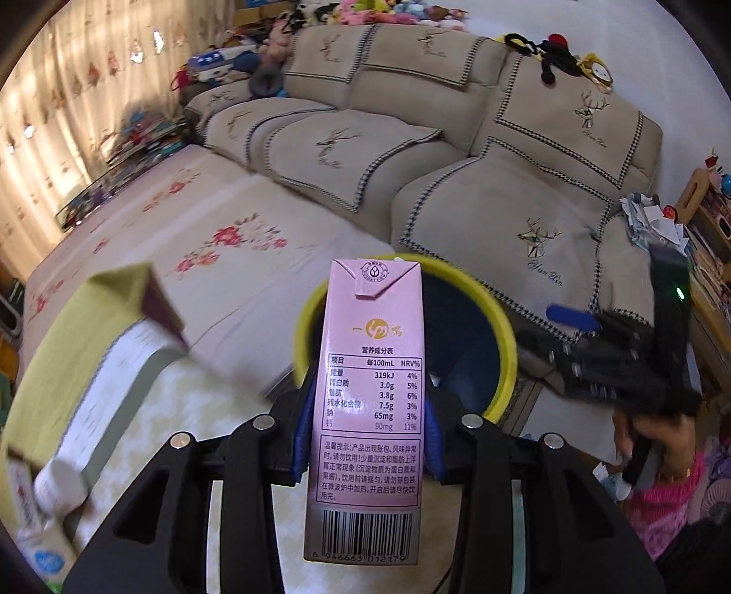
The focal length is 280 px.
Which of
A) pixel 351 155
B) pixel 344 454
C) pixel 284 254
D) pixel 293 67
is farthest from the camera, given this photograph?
pixel 293 67

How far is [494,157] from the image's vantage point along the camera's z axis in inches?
37.38

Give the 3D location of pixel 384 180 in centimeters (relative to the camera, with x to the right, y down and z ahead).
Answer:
(7.0, -38.6, 83.9)

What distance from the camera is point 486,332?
0.31 metres

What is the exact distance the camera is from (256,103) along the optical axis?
4.152 ft

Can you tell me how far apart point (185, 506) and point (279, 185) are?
138.5 centimetres

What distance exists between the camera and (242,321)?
814 millimetres

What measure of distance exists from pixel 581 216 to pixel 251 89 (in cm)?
196.1

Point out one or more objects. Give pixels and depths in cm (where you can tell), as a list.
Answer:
- yellow-rimmed dark bin [500,347]: 28.4 cm
- cup [44,555]
- white bottle [60,485]
- pink milk carton [368,402]: 9.3 cm

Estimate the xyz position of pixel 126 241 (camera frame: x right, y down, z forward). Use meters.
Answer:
(-1.207, -0.306, 1.041)

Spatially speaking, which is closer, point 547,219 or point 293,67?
point 547,219

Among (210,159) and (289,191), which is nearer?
(289,191)

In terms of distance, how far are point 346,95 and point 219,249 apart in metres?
1.09

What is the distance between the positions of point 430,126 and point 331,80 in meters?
0.70

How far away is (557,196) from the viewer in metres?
0.82

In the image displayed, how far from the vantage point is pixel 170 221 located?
1.11 meters

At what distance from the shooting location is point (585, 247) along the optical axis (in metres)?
0.67

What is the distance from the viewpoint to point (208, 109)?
126.5 centimetres
